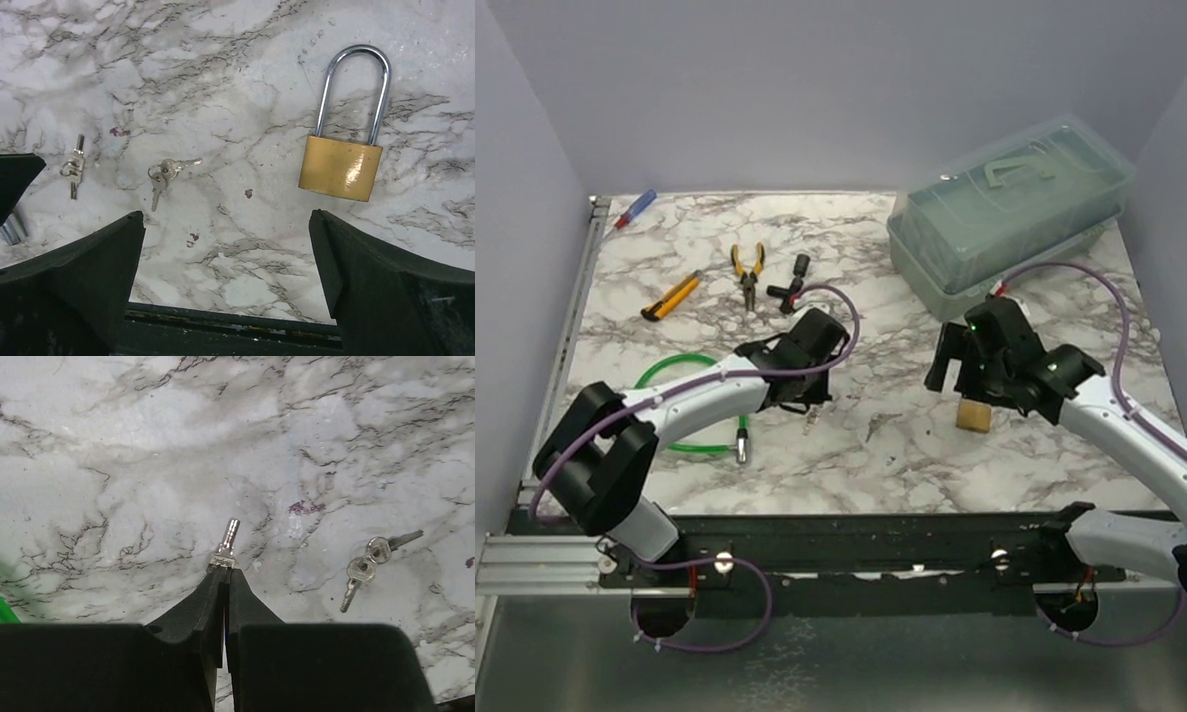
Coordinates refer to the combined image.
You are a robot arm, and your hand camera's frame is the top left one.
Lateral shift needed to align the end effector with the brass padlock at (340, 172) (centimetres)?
right 8.5 centimetres
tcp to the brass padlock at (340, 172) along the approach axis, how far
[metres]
0.070 metres
